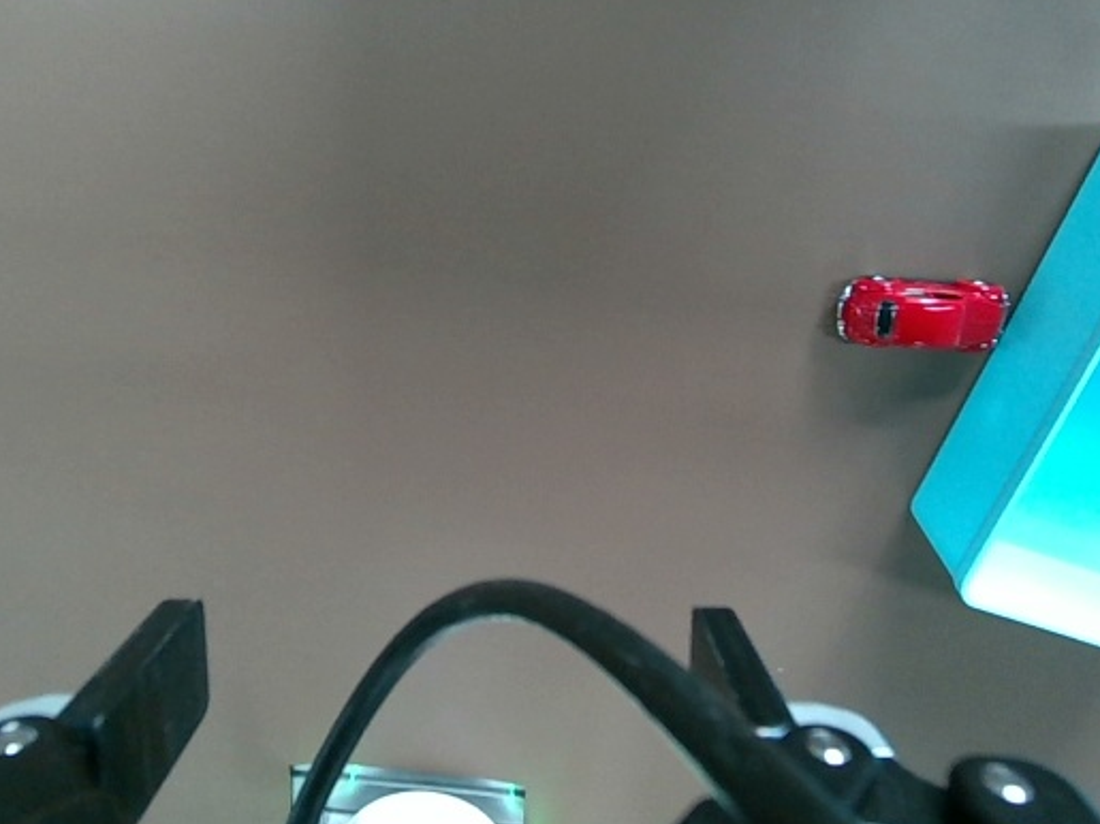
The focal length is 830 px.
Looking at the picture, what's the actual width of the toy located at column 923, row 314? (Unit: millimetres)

44 mm

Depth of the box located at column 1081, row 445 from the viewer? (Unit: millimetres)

579 mm

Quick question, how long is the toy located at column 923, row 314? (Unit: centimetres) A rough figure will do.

10 cm

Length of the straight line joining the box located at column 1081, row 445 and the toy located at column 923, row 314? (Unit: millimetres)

176 mm

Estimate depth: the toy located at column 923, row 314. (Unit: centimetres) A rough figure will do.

53 cm

